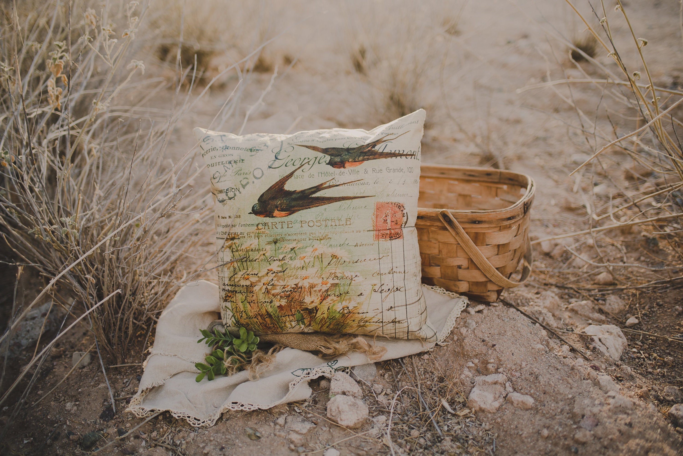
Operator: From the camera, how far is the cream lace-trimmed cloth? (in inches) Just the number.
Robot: 33.0
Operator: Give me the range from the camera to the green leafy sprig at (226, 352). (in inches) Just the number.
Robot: 34.8
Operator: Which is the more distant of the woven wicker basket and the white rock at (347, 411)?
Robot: woven wicker basket
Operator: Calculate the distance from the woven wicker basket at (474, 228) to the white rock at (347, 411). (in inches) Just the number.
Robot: 17.4
